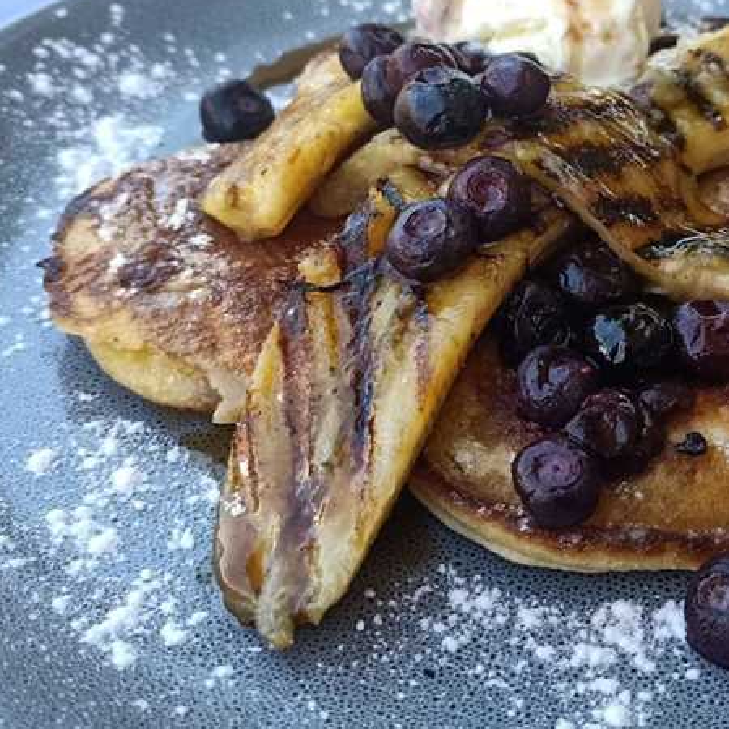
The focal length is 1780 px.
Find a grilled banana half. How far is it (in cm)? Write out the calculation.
Location: (349, 409)
Edge pixels: (238, 616), (433, 188)
Span in pixels = √((433 − 238)² + (616 − 188)²) = 470 px
True span ≈ 8.1 cm
Distance from the camera = focal length × true span ÷ span in pixels = 1780 × 8.1 ÷ 470 = 30.7 cm
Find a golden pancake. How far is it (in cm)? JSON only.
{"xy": [676, 496], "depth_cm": 31.6}
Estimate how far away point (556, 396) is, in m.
0.313
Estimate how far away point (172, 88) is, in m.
0.436
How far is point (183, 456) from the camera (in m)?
0.336
